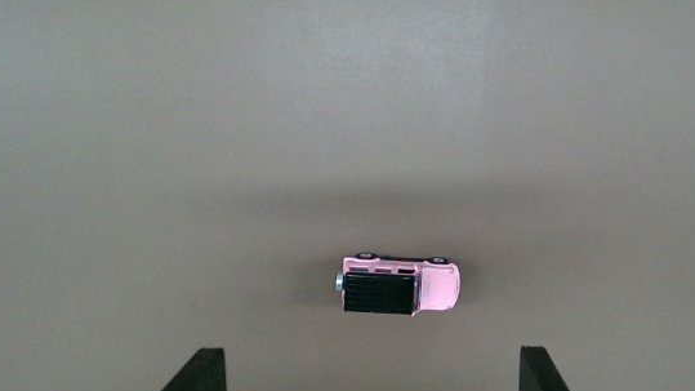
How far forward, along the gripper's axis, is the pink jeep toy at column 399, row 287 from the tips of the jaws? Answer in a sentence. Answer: Looking down the gripper's axis, the fingertips are behind the pink jeep toy at column 399, row 287 by 329 millimeters.
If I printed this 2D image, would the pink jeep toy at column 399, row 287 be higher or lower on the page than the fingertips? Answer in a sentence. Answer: The pink jeep toy at column 399, row 287 is higher in the 2D image.
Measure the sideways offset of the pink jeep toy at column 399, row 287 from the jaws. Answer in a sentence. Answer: The sideways correction needed to align the end effector with the pink jeep toy at column 399, row 287 is 4 millimeters right.
